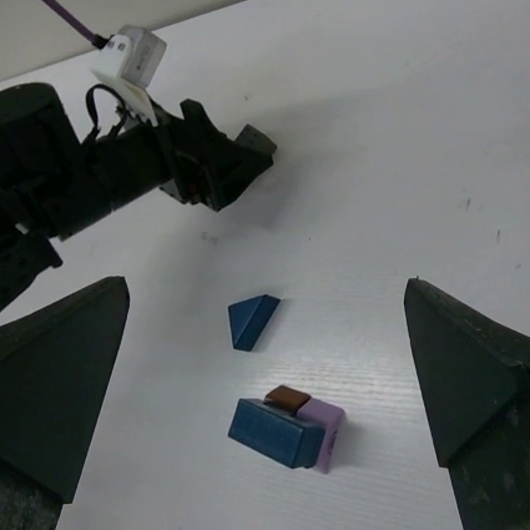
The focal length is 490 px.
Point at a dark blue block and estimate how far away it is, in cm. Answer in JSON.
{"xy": [273, 433], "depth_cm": 35.2}
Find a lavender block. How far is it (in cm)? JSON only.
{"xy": [317, 412], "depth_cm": 39.6}
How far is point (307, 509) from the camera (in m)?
0.391
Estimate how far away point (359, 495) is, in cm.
37.6
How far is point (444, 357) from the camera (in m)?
0.113
